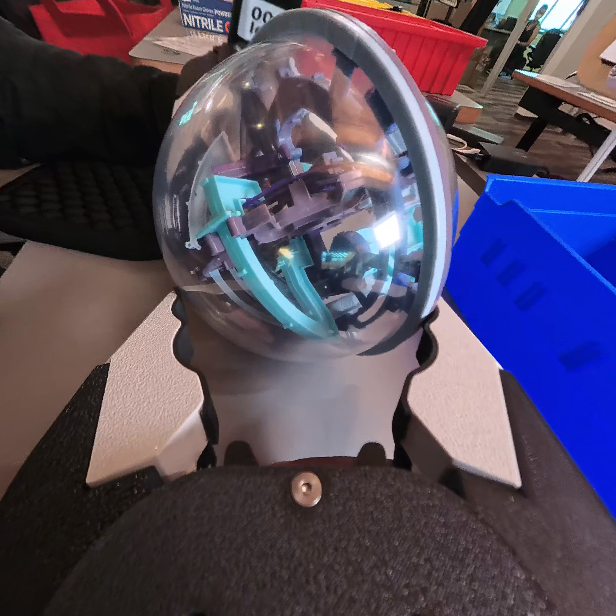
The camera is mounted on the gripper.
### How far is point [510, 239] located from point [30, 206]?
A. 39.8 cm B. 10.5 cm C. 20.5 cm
A.

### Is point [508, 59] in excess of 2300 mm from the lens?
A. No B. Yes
B.

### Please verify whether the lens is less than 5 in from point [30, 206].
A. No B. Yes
A.

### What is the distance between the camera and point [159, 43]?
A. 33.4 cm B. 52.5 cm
B.

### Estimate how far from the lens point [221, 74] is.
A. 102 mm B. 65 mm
A.

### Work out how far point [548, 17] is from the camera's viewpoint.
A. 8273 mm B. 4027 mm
B.

